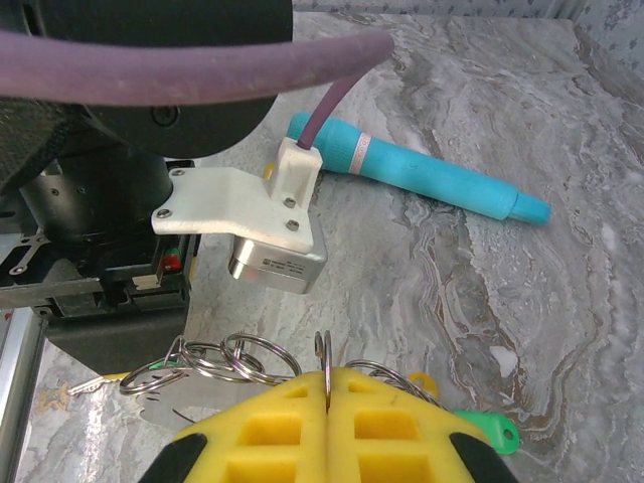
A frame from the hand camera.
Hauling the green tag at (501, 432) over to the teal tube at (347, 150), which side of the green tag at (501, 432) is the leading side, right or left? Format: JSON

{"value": "left"}

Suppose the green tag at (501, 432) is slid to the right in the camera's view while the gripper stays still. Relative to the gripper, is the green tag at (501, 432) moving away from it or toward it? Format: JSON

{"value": "away from it"}

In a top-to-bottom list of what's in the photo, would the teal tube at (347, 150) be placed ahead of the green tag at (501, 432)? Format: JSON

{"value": "yes"}

